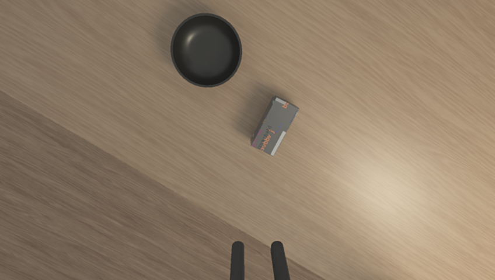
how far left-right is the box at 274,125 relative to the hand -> right: 3.5 cm
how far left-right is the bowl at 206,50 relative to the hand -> left: 5.8 cm
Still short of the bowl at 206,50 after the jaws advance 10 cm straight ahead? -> yes
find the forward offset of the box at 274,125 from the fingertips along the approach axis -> about 25.9 cm
